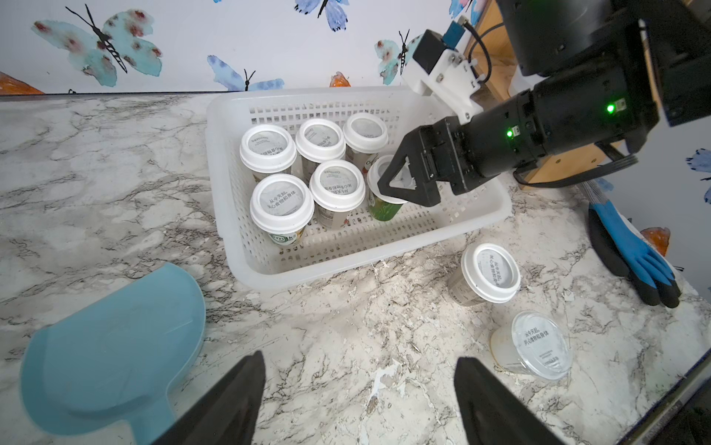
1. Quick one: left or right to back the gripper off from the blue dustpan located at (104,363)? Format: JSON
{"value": "right"}
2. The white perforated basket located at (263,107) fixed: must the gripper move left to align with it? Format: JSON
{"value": true}
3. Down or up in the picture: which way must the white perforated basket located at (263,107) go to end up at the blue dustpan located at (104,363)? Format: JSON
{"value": "down"}
